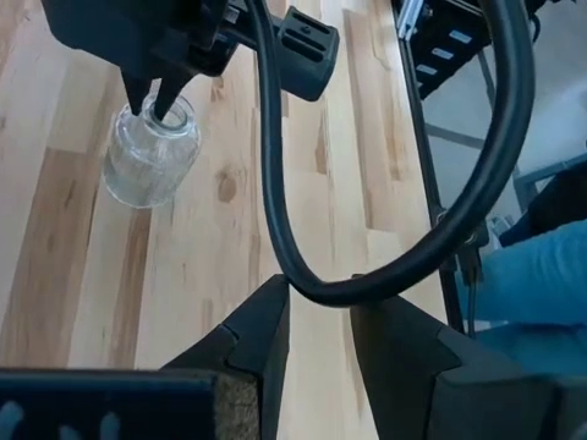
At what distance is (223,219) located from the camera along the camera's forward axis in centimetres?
36.4

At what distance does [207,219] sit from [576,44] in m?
3.914

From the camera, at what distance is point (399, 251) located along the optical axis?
1.447ft

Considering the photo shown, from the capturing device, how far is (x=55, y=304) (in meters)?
0.283

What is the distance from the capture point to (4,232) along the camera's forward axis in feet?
0.936

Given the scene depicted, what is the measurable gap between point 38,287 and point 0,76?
0.185 m

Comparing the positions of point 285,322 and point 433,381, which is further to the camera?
point 285,322

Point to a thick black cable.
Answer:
[286, 232]

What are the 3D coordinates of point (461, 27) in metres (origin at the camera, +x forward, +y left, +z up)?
(0.697, -0.296, 0.339)

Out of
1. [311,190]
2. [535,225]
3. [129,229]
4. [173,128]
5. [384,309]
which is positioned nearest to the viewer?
[384,309]

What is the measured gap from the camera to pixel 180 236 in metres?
0.341

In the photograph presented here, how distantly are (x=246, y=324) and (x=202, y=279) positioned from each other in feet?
0.893

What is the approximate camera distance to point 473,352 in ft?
0.213

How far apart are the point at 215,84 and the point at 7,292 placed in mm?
270

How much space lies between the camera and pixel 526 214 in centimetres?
112.4

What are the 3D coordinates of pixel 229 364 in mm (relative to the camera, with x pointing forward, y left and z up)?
(60, 10, -22)

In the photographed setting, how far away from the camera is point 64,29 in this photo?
0.155 metres
